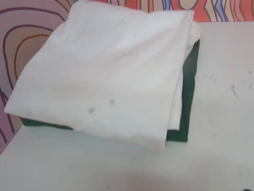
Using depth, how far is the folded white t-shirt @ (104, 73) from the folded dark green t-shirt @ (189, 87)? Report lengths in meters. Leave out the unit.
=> 0.126
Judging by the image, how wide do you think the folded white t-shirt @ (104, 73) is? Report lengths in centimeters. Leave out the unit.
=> 23.4
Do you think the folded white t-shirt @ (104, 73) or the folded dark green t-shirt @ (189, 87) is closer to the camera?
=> folded white t-shirt
